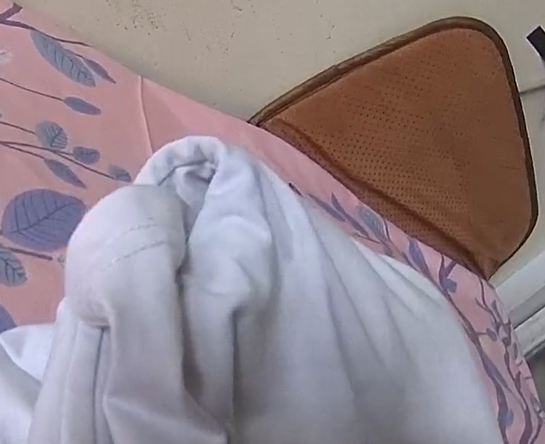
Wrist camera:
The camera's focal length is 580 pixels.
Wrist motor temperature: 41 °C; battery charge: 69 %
Depth of the brown cushion at 423,149 from the viewer (inches)? A rough figure will do. -> 21in
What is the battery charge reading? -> The battery charge is 69 %.
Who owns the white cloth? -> I can't tell from the photo who owns the white cloth.
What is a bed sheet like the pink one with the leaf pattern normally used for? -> It is normally used to cover a mattress or bed.
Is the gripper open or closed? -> Can't tell, no gripper is visible.
